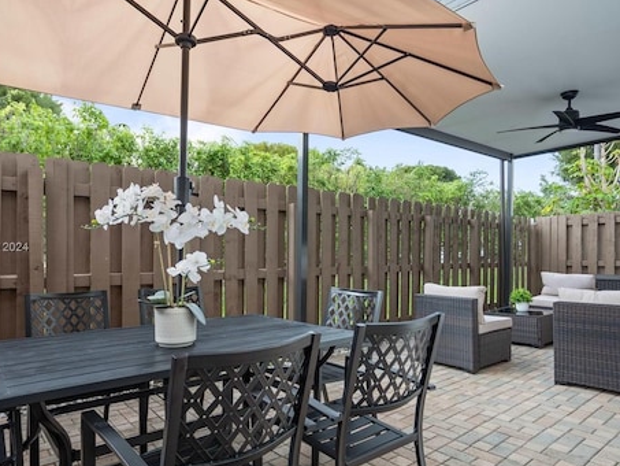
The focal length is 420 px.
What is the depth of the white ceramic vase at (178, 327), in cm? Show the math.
Edges: (153, 325), (198, 325)
Physical span ~ 20.1 cm
Apparent span = 198 - 153 = 45 px
Distance from the camera = focal length * physical span / apparent span = 420 * 20.1 / 45 = 187.6 cm
